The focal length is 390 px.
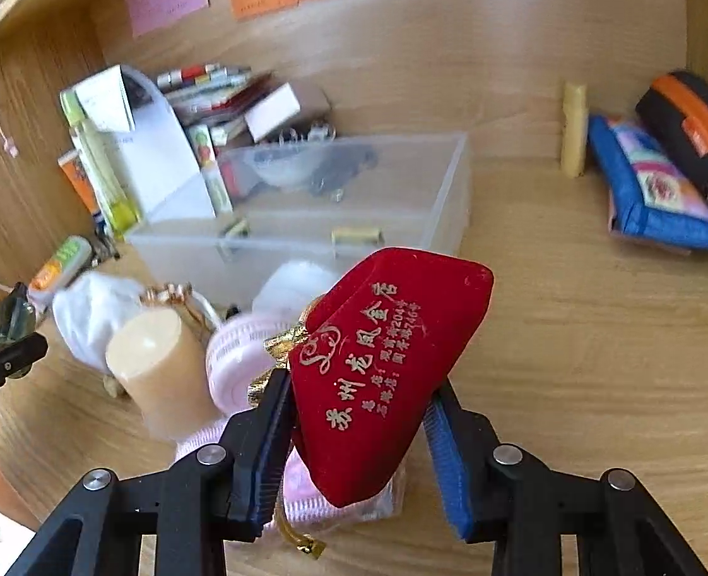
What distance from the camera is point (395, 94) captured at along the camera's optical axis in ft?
1.334

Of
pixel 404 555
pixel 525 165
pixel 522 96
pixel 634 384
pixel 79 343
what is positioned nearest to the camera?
pixel 404 555

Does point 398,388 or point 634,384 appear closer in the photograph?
point 398,388

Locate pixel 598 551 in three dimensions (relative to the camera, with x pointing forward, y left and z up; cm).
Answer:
(5.2, -4.8, -5.2)

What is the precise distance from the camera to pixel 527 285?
10.29 inches

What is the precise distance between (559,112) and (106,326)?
1.532 feet

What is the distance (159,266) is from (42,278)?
0.813 feet

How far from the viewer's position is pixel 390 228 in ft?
1.134

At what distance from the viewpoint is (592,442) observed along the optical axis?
166mm

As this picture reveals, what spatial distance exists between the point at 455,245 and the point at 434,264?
17.1cm

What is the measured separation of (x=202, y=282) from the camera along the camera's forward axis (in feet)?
0.963

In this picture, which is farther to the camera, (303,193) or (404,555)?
(303,193)

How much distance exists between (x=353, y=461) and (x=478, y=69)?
408 mm

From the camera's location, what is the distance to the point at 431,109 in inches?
15.97

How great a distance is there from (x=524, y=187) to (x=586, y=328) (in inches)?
7.48

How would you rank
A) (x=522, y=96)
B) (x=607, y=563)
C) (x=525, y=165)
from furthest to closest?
(x=525, y=165) > (x=522, y=96) > (x=607, y=563)

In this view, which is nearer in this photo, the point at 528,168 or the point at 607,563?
the point at 607,563

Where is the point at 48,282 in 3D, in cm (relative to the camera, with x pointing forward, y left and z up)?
(38.1, 38.6, 0.6)

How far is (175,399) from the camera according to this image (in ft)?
0.637

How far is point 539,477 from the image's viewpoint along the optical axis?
0.066 m

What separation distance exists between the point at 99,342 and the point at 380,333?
0.214 metres

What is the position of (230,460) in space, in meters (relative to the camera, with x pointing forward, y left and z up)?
(0.075, 0.026, -0.037)

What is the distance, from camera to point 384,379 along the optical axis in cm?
9.8
